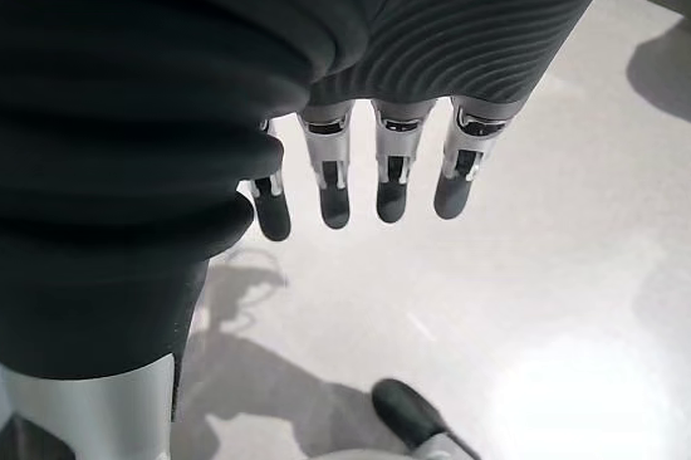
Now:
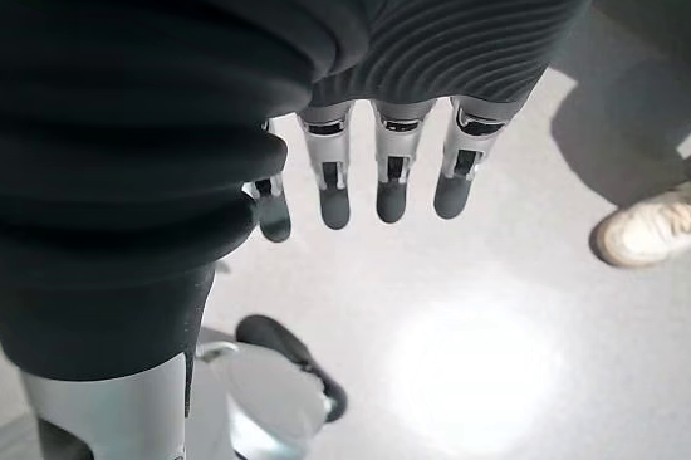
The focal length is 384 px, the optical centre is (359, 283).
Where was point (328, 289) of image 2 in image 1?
[460, 354]
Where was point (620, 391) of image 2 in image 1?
out of view
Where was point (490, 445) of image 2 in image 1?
out of view
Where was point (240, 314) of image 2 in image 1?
[376, 374]
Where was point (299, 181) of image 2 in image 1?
[432, 249]
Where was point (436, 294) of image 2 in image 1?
[575, 366]
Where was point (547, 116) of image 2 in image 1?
out of view
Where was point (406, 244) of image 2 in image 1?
[541, 312]
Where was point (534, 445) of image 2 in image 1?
out of view
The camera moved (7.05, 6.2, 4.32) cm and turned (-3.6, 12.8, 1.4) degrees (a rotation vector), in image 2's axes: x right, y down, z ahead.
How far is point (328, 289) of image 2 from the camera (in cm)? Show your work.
Same point in image 1: (460, 354)
Lens distortion: small
Without the rotation = (460, 354) rotated by (3.6, -12.8, -1.4) degrees = (373, 326)
Disparity in x = 373 - 328 = 45 px
Pixels from centre = 373 - 359 = 14 px
Depth = (focal length * move right - pixels from centre * move ahead) / disparity = (384 * 7.05 - 14 * 4.32) / 45 = (2707.2 - 60.48) / 45 = 2646.72 / 45 = 58.8 cm
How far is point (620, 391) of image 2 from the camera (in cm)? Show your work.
Same point in image 1: out of view, so can't triangulate
Estimated depth ~ 59.6 cm
